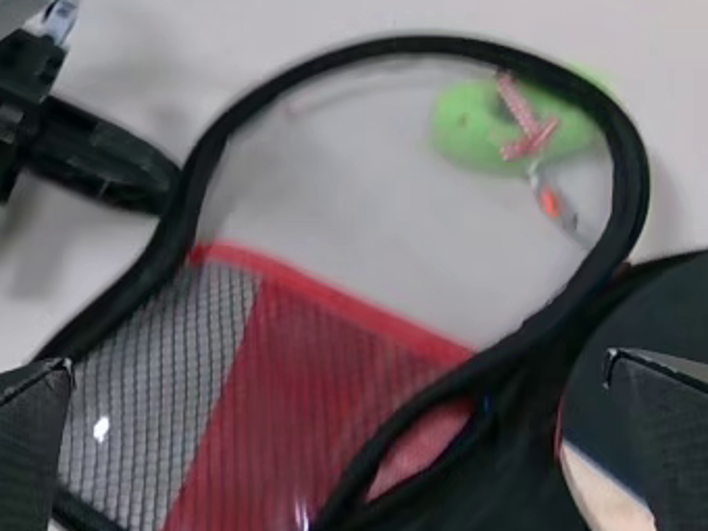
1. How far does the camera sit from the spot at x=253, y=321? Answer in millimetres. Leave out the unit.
303
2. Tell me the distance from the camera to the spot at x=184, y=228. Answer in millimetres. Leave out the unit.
328
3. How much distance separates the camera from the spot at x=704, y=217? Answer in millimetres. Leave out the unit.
352
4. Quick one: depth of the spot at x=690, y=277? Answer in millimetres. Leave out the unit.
312
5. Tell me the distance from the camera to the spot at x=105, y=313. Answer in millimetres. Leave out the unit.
298
